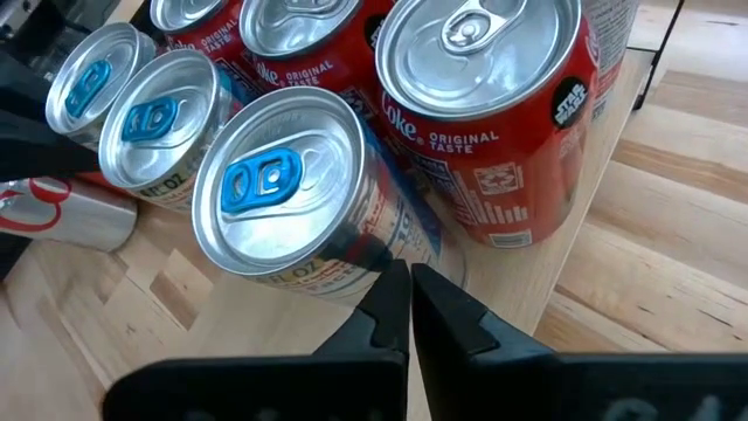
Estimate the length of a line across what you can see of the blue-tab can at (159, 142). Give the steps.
Actual size ≈ 5.0 cm
Opposite edges: (132, 192), (207, 57)
Size in pixels = √((207 − 132)² + (192 − 57)²) = 154 px
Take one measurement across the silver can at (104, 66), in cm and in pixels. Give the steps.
Actual size ≈ 5.1 cm
Opposite edges: (63, 133), (130, 25)
Size in pixels = √((130 − 63)² + (133 − 25)²) = 127 px
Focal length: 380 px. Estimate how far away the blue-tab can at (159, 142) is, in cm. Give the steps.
Distance from the camera = focal length × actual size ÷ size in pixels = 380 × 5.0 ÷ 154 = 12.3 cm
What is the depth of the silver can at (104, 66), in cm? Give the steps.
Distance from the camera = focal length × actual size ÷ size in pixels = 380 × 5.1 ÷ 127 = 15.3 cm
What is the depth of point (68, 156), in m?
0.183
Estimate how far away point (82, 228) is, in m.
0.343
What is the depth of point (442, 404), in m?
0.073
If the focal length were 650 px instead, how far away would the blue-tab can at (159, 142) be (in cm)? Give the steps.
Distance from the camera = focal length × actual size ÷ size in pixels = 650 × 5.0 ÷ 154 = 21.1 cm
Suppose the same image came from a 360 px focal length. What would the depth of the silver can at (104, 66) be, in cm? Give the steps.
Distance from the camera = focal length × actual size ÷ size in pixels = 360 × 5.1 ÷ 127 = 14.5 cm
